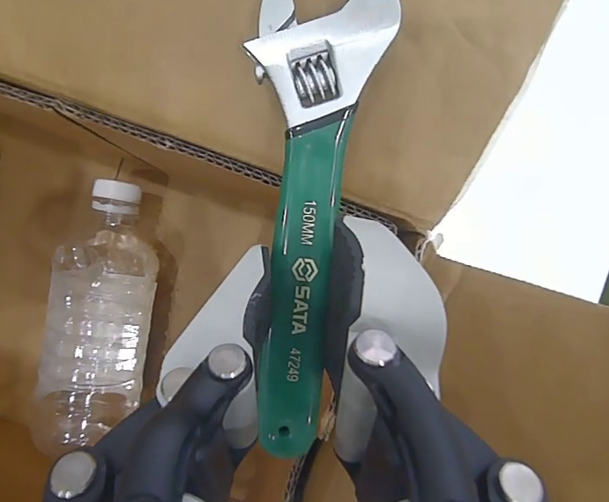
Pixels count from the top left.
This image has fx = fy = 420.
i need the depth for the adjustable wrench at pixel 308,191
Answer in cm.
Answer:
12.4 cm
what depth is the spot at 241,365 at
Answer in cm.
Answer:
8.5 cm
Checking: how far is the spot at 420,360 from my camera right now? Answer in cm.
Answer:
8.6 cm
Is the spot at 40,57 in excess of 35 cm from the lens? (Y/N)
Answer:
N
